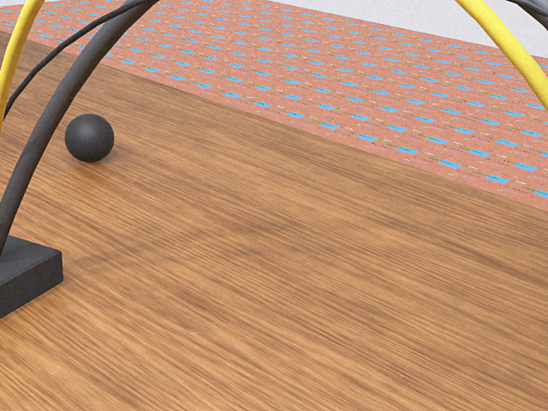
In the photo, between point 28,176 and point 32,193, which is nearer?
point 28,176

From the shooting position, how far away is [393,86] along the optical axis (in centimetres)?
422.5

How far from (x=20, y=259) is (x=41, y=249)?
0.021 m

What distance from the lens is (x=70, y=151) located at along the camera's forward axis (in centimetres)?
88.6

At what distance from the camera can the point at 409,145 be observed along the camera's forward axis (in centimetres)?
338.3

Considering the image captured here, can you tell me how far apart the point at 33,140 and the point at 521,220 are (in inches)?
17.81

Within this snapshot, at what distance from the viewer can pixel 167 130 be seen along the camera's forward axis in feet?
3.326

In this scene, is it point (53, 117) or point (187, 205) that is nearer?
point (53, 117)

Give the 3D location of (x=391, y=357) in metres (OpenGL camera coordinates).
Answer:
(0.079, -0.102, -0.581)

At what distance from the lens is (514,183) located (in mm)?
3042

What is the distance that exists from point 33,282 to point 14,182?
77 millimetres

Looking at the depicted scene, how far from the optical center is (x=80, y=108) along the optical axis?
108.3cm

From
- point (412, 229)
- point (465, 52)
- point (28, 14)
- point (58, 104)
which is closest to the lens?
point (28, 14)

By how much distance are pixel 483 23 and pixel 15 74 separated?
38.19 inches

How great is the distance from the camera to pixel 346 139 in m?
3.420

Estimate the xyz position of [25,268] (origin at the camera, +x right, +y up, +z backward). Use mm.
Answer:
(-177, -45, -619)

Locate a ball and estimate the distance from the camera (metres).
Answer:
[89, 138], 0.874 metres

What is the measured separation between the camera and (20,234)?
29.00 inches
